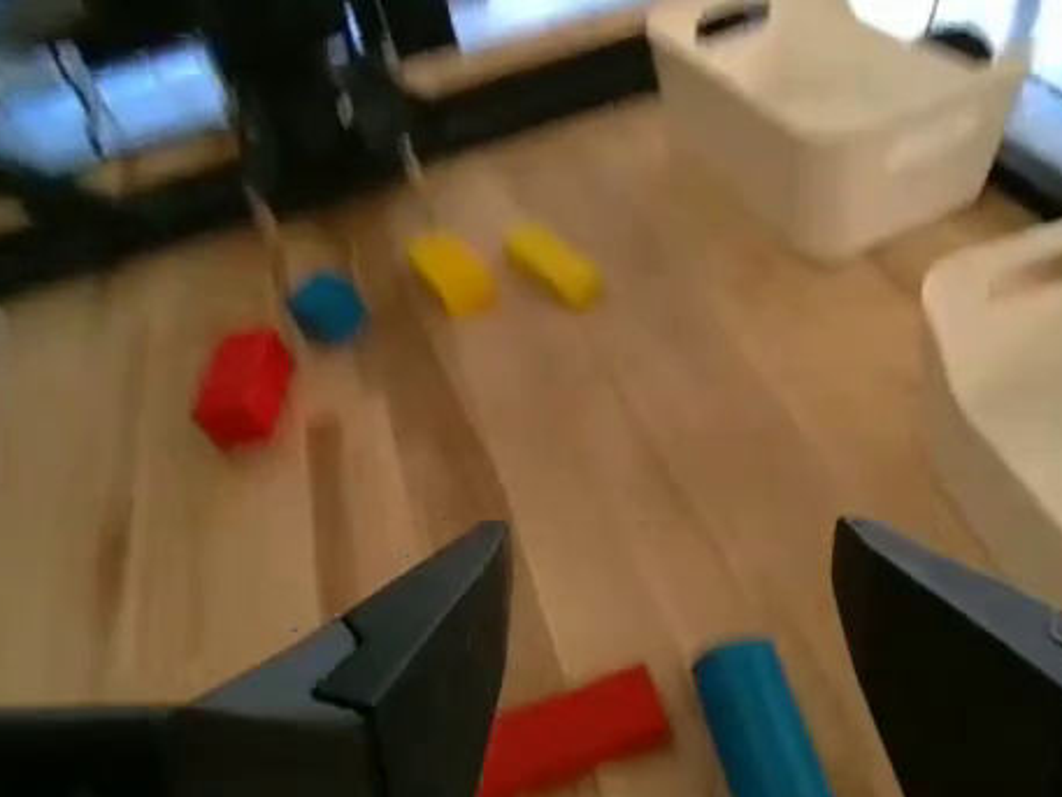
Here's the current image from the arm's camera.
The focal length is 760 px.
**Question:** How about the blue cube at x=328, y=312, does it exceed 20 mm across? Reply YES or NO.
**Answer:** YES.

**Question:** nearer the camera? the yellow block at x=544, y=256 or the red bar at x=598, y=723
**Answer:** The red bar.

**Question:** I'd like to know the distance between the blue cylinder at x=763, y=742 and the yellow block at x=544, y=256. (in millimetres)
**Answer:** 293 mm.

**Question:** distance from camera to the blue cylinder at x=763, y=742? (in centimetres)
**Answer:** 23.1 cm.

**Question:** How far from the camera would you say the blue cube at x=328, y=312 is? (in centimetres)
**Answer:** 41.4 cm.

